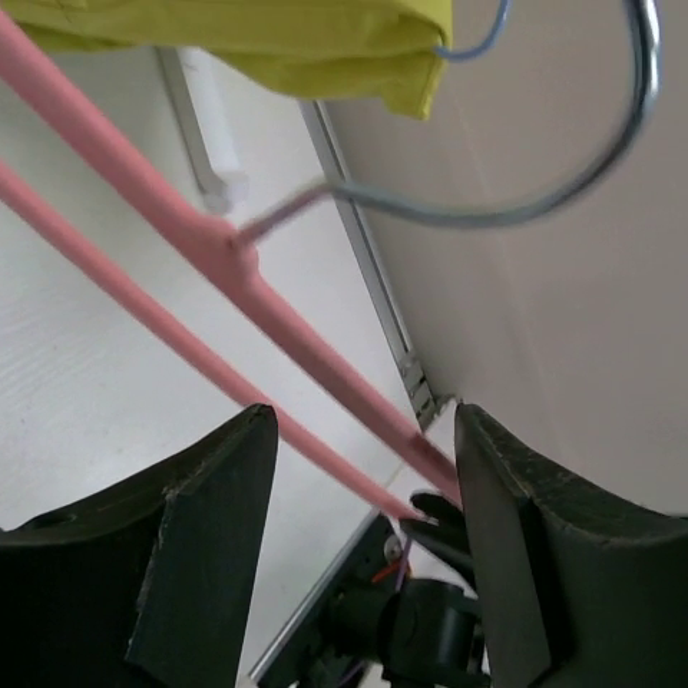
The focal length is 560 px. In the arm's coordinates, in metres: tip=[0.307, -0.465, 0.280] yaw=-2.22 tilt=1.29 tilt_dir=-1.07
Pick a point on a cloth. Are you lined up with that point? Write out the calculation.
Cloth: pixel (306, 49)
Going straight down, the gripper lands at: (363, 413)
Offset right in the image ≈ 0.044 m, ignoring height (the point only appears left of the landing spot because of the viewpoint)
Offset up in the image ≈ 0.170 m
Image right, in the arm's axes = (cos(yaw), sin(yaw)) = (cos(-2.22), sin(-2.22)) = (-0.605, -0.797)
Image up, in the arm's axes = (-sin(yaw), cos(yaw)) = (0.797, -0.605)
Move = offset right · image right + offset up · image up = 0.044 · (-0.605, -0.797) + 0.170 · (0.797, -0.605) = (0.109, -0.138) m
Target = tip + move = (0.307, -0.465) + (0.109, -0.138) = (0.416, -0.603) m
Distance to move = √(0.109² + (-0.138)²) = 0.176 m
Lined up (within 0.02 m)? 0.176 ≥ 0.02, so no
